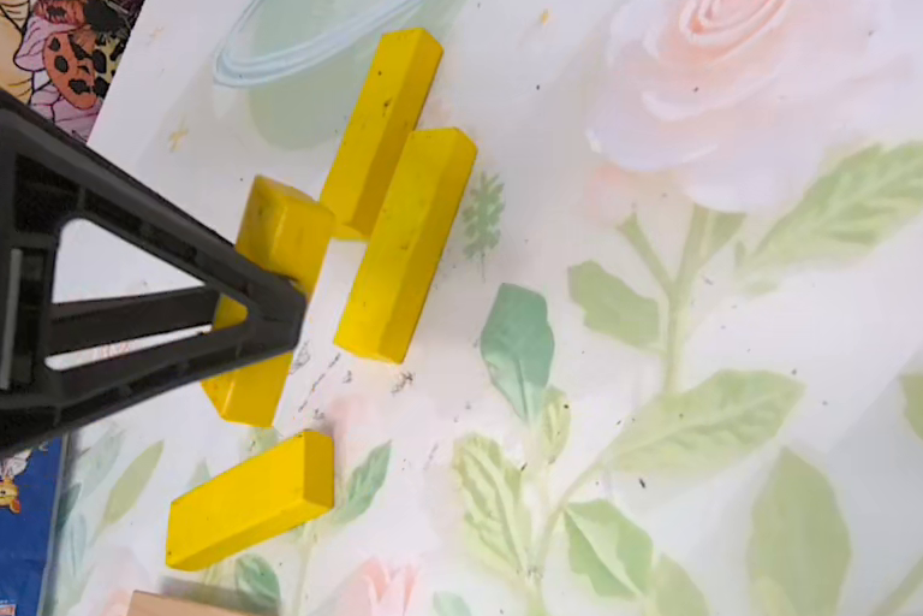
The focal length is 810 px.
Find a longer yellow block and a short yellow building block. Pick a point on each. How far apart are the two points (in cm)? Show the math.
Longer yellow block: pixel (403, 70), depth: about 35.2 cm
Short yellow building block: pixel (267, 496), depth: about 32.3 cm
Difference across the image: about 17.8 cm
Depth difference = 35.2 - 32.3 = 2.9 cm
Distance = sqrt(difference across the image^2 + depth difference^2) = sqrt(17.8^2 + 2.9^2) = 18.0 cm
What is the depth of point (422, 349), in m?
0.312
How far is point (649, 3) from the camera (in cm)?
29.6
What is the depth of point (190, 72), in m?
0.519
